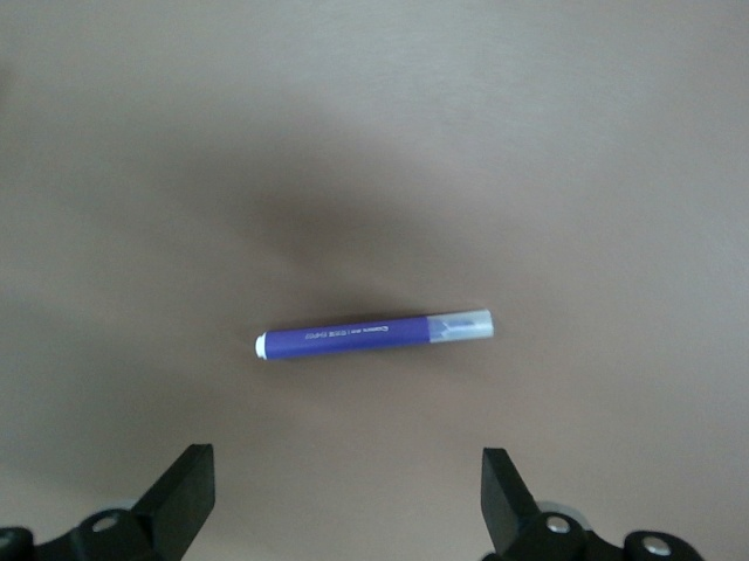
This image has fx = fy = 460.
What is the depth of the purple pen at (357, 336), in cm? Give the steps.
Actual span: about 13.3 cm
Opposite edges: (255, 347), (492, 323)
Span in pixels = sqrt((492 - 255)^2 + (347 - 323)^2) = 238 px
Depth = focal length * actual span / span in pixels = 460 * 13.3 / 238 = 25.7 cm
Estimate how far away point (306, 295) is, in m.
0.248
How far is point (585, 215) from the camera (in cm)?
23.6
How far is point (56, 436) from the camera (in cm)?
28.0
